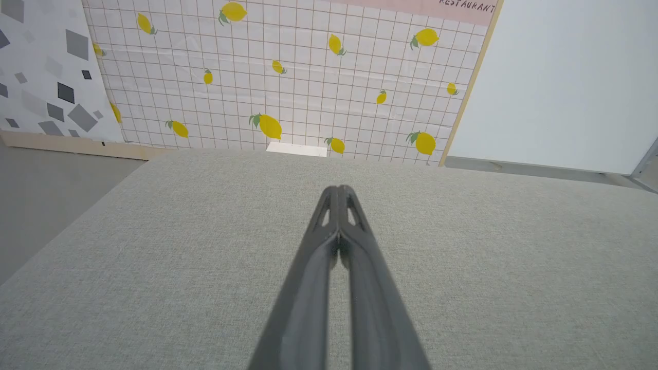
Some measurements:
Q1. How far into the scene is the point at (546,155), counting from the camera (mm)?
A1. It's roughly 1200mm from the lens.

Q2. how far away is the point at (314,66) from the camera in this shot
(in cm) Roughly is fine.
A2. Roughly 83cm from the viewpoint.

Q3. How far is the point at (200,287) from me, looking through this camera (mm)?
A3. It's about 225mm away.

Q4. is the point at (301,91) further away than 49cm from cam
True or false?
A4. true

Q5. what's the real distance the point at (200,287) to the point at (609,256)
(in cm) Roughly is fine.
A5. I get 47cm.

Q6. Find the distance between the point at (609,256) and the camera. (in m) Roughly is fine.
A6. It's 0.30m away.

